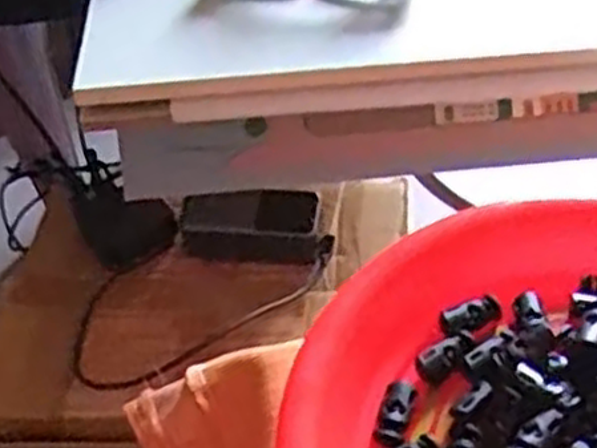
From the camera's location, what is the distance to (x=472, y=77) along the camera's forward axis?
0.562m

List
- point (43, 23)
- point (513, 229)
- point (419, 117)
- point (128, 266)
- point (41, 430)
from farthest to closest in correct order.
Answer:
point (43, 23) > point (128, 266) > point (41, 430) > point (419, 117) > point (513, 229)

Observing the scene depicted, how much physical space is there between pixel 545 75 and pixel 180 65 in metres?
0.224

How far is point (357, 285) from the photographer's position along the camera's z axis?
1.339 feet

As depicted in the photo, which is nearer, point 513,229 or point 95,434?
point 513,229

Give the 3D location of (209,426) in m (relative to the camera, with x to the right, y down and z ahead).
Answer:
(-0.043, 0.097, 0.445)

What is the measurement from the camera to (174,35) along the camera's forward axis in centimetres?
59.0

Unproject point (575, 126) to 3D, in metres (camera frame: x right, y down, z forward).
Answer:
(0.201, -0.070, 0.670)

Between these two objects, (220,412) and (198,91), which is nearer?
(220,412)

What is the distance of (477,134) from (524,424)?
34.6 cm

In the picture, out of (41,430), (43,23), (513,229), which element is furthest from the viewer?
(43,23)

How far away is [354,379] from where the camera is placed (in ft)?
1.264

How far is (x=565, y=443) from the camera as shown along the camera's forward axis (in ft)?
1.158

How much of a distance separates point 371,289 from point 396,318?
0.017 metres

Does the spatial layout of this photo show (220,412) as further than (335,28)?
No

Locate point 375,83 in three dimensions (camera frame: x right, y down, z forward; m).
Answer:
(0.047, -0.085, 0.560)

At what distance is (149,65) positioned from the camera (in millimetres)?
560

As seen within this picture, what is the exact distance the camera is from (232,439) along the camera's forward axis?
0.438 m

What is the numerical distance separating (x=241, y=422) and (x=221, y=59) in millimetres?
237

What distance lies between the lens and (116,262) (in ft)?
2.861

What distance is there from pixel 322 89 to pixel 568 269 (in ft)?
0.660

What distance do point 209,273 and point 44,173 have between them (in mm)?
264

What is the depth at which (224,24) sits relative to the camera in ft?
1.963
